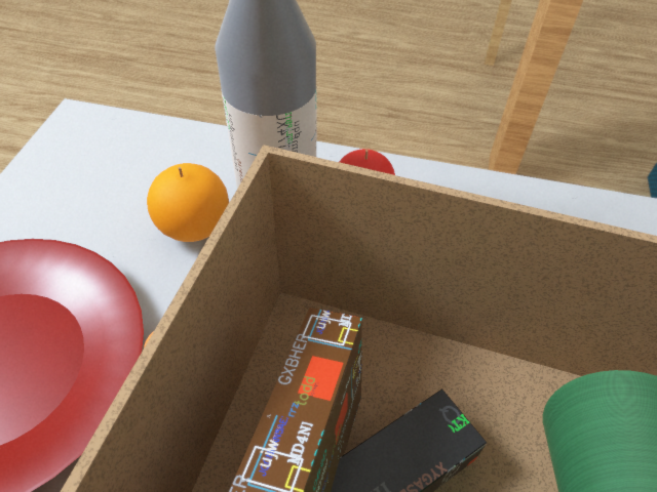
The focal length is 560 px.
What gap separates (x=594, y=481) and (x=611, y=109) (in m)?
2.108

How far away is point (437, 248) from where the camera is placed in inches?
15.47

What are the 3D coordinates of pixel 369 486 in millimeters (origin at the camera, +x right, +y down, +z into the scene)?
(26, 156, 364)

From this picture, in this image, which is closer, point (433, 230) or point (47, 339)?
point (433, 230)

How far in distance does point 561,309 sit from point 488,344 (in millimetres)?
81

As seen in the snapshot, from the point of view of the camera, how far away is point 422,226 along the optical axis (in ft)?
1.248

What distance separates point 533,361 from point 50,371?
0.392 metres

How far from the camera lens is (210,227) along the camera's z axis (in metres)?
0.511

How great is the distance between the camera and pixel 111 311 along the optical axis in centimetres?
47.7

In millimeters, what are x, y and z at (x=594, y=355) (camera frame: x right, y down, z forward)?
(204, 84, 430)

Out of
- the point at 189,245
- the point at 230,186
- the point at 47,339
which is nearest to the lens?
the point at 47,339

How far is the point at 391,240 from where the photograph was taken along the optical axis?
40.1 centimetres

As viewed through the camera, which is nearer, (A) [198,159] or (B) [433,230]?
(B) [433,230]

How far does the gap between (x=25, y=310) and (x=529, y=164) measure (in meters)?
1.707

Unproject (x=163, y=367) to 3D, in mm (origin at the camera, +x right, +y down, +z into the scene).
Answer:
(-87, 64, 296)

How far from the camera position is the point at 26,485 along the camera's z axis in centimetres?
38.4

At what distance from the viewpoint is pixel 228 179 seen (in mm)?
594

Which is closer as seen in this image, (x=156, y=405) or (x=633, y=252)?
(x=156, y=405)

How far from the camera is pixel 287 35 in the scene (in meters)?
0.392

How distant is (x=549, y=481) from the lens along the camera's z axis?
0.406 m

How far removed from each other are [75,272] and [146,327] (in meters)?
0.086

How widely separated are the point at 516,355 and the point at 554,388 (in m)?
0.038

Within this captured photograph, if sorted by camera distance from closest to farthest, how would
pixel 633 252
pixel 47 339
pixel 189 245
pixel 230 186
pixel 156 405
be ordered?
pixel 156 405, pixel 633 252, pixel 47 339, pixel 189 245, pixel 230 186
